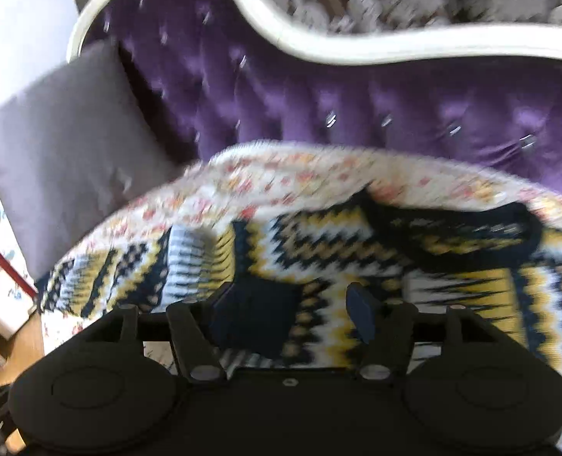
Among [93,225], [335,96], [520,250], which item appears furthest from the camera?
[93,225]

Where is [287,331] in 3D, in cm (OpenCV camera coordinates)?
(0.4, 7.7, 20.4)

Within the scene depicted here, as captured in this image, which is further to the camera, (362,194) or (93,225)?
(93,225)

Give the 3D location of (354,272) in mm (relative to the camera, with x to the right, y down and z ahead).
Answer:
(59, 36, 227)

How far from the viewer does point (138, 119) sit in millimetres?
472

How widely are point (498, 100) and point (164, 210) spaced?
469 millimetres

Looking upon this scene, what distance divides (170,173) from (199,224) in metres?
0.224

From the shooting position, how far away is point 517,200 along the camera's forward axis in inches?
8.61

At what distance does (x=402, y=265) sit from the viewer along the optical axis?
0.217m

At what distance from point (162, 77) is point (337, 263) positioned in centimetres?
52.3

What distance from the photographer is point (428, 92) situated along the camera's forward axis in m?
0.281

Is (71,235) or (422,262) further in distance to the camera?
(71,235)

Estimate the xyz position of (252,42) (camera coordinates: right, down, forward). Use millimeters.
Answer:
(-54, -323, 428)

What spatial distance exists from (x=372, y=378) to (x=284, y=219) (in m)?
0.257

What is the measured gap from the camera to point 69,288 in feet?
1.102

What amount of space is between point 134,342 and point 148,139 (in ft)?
1.659

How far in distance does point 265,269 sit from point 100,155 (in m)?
0.389

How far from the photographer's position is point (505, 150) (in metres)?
0.238

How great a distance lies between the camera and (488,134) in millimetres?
246

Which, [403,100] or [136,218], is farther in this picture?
[136,218]

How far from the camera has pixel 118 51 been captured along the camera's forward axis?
462mm

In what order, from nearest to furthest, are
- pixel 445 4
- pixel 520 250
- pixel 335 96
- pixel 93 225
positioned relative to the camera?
pixel 520 250 < pixel 445 4 < pixel 335 96 < pixel 93 225

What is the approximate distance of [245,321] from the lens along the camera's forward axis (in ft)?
0.720
